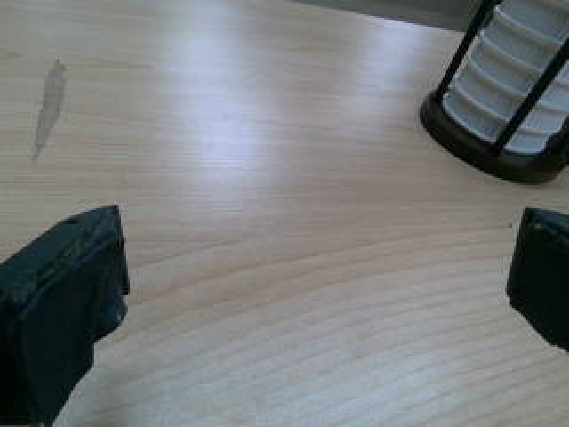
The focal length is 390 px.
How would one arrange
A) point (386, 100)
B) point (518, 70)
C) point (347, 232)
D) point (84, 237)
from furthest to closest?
point (386, 100) → point (518, 70) → point (347, 232) → point (84, 237)

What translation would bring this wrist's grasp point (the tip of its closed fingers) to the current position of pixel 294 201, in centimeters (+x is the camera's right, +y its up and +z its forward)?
(-0.3, 0.8, 7.4)

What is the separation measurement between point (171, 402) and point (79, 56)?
0.707 feet

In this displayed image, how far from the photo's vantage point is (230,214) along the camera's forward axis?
16.9 centimetres

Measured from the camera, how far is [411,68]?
0.370 metres

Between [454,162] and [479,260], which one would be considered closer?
[479,260]

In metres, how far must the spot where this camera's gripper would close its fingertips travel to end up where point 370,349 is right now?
0.059

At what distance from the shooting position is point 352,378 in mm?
129

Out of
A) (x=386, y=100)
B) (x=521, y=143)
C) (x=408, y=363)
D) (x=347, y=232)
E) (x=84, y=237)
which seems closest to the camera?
(x=84, y=237)

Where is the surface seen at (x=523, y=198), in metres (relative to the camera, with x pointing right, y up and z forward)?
(0.152, 0.010, 0.247)

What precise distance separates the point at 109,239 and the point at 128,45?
9.00 inches

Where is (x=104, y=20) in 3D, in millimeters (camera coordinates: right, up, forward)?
(-131, 140, 277)

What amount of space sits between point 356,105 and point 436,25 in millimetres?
1781

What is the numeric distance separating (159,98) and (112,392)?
16.4cm

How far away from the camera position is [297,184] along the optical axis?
196mm

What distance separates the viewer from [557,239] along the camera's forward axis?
0.075 m

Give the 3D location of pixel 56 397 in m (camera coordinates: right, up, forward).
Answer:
(-0.038, -0.031, 0.063)

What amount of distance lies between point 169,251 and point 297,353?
6.1 cm

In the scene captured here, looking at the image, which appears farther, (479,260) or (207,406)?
(479,260)

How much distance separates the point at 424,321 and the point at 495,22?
0.659 feet

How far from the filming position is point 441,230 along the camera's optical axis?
0.656ft

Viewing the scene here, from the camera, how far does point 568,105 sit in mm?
239

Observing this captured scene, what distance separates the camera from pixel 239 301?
139 mm

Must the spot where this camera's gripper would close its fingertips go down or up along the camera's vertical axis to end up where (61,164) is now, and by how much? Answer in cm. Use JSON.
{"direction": "up", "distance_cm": 2.3}

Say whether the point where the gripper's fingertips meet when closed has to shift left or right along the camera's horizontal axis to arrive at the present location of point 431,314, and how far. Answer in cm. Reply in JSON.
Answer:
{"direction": "right", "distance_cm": 5.2}

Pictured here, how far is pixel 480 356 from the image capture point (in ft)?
0.488

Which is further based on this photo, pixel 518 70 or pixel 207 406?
pixel 518 70
